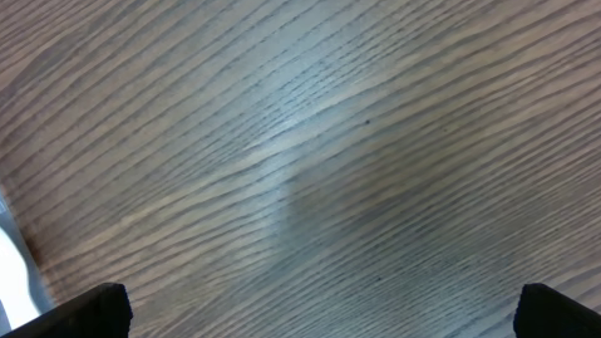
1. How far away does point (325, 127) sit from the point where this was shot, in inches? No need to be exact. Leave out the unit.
10
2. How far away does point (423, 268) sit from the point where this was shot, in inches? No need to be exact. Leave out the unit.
10
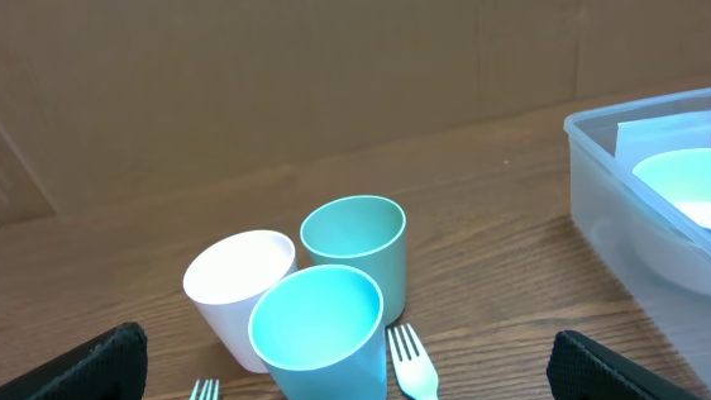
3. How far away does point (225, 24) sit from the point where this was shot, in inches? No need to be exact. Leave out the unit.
20
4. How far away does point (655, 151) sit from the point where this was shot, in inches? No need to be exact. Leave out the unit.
14
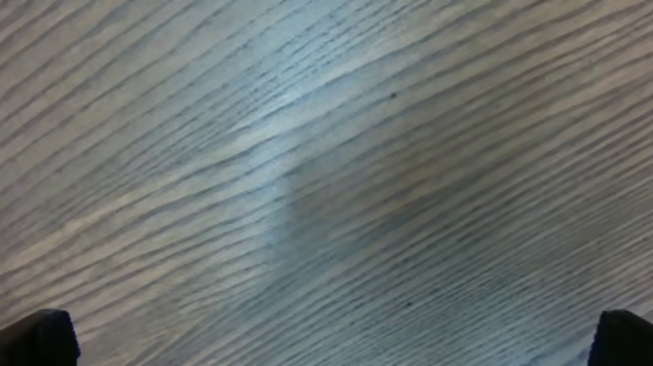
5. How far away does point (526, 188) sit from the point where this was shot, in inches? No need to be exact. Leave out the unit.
10
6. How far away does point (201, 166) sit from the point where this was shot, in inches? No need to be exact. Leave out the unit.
10
